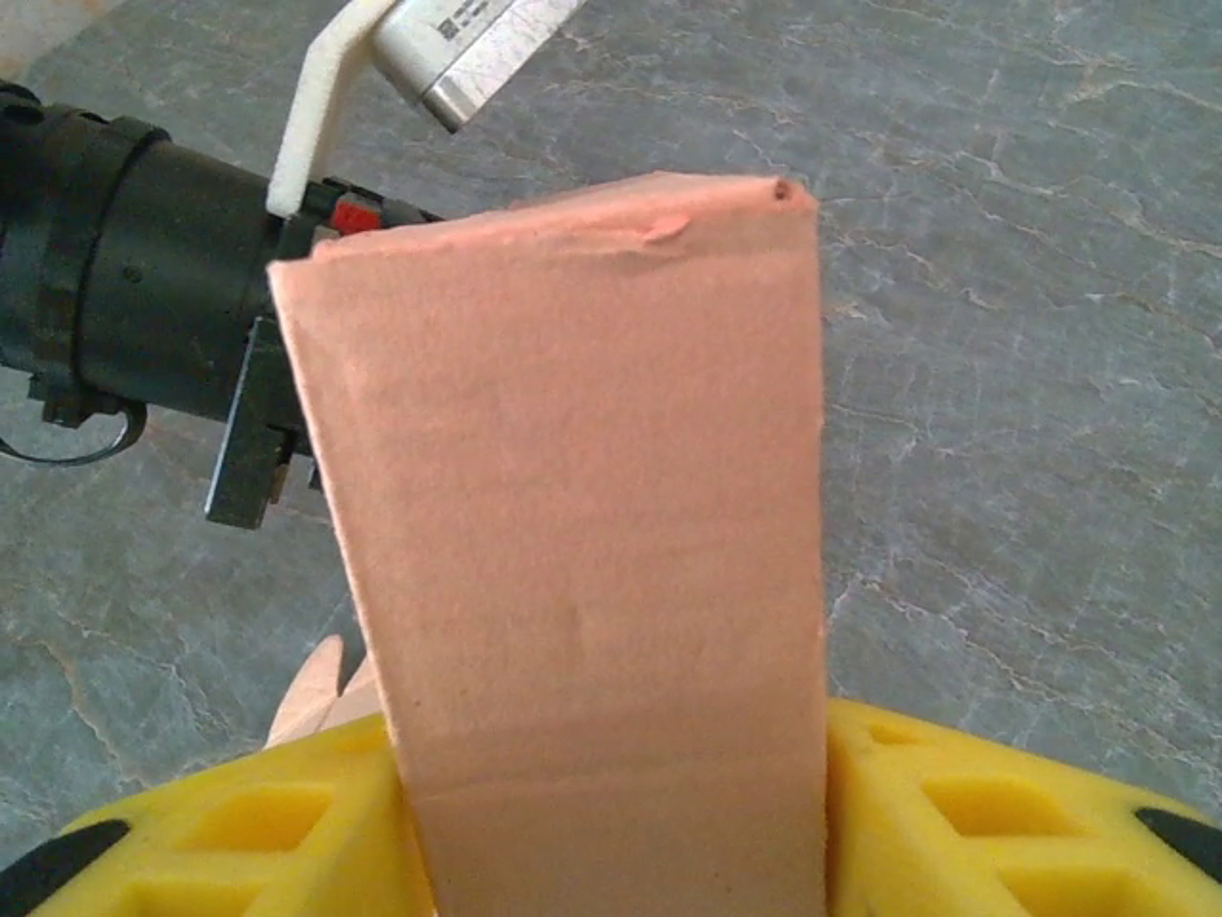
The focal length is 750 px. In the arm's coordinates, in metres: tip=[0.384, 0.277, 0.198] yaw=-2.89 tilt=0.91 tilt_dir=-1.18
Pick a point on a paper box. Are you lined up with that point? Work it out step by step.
Paper box: pixel (573, 478)
Where the gripper would land if lowered straight down: (621, 733)
Error right in the picture ≈ 0.003 m
Error up in the picture ≈ 0.017 m
Picture right, in the arm's axes = (cos(yaw), sin(yaw)) = (cos(-2.89), sin(-2.89)) = (-0.969, -0.249)
Picture up, in the arm's axes = (-sin(yaw), cos(yaw)) = (0.249, -0.969)
Move = error right × picture right + error up × picture up = 0.003 × (-0.969, -0.249) + 0.017 × (0.249, -0.969) = (0.001, -0.017) m
Goal = tip + move = (0.384, 0.277) + (0.001, -0.017) = (0.385, 0.260) m
Length of the move = √(0.001² + (-0.017)²) = 0.017 m
Lined up (within 0.02 m)? 0.017 < 0.02, so yes
